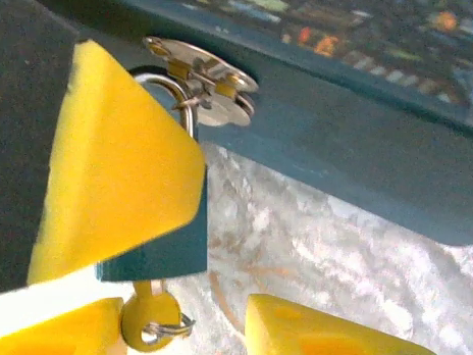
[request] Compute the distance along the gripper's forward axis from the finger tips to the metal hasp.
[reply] Around 2.2 cm to go.
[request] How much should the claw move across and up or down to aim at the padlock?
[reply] Shift 0.6 cm to the left and 1.9 cm up.
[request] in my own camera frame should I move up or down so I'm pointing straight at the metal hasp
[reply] It has to go up to point at the metal hasp.
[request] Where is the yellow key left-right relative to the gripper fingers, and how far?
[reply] About 0.9 cm to the left, I think.
